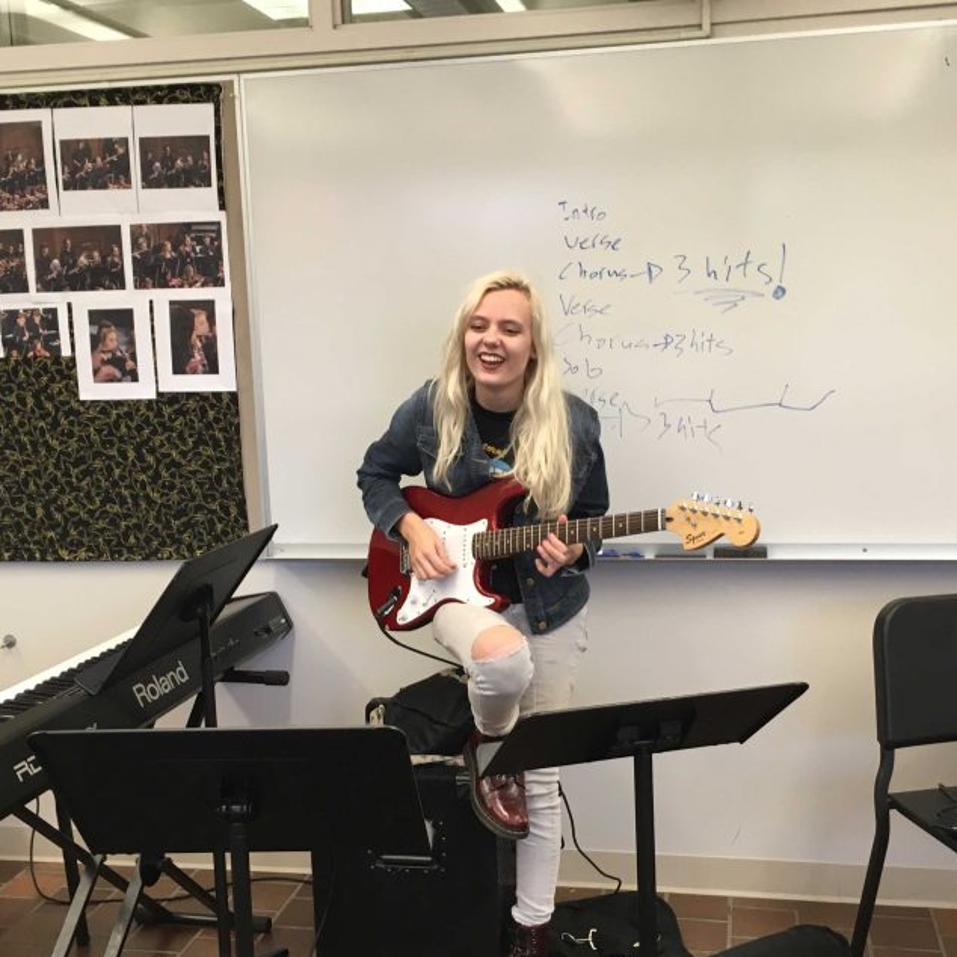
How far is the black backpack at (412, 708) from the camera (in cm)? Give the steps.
Edges: (365, 713), (471, 713)
True size ≈ 25.0 cm
Size in pixels = 471 − 365 = 106 px
Focal length ≈ 1010 px
Distance from the camera = focal length × true size ÷ size in pixels = 1010 × 25.0 ÷ 106 = 238.2 cm
